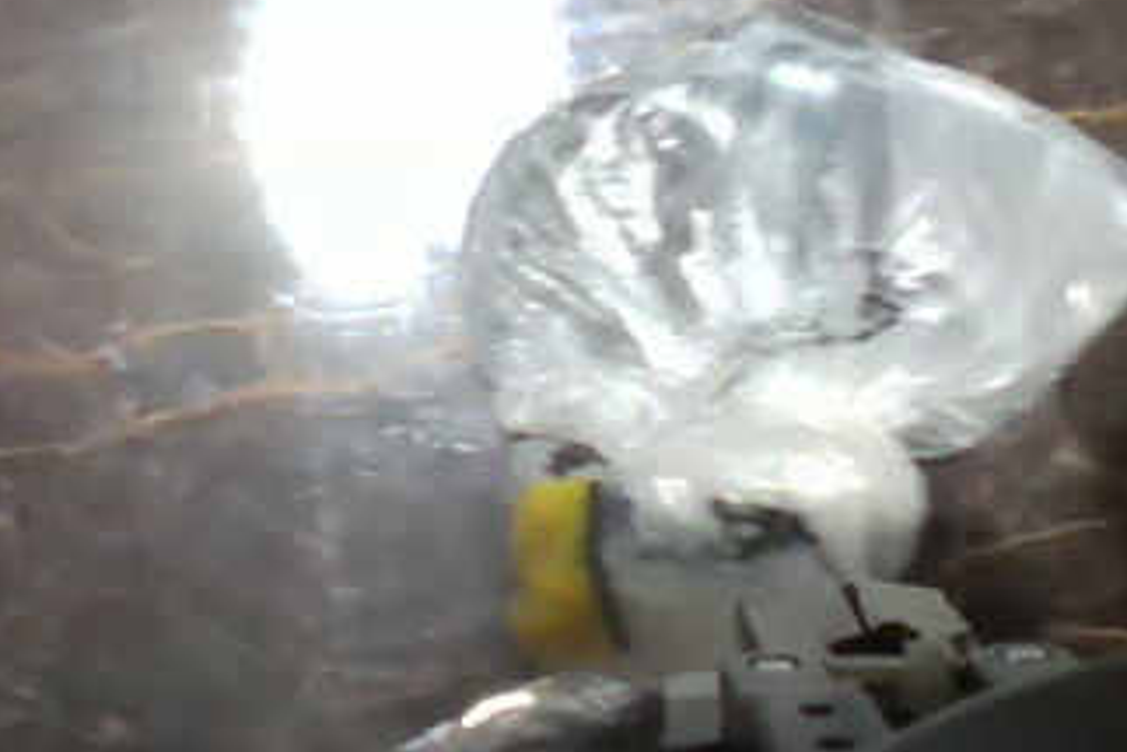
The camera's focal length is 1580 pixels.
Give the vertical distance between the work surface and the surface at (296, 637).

around 0 mm

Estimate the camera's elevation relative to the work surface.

around 312 mm

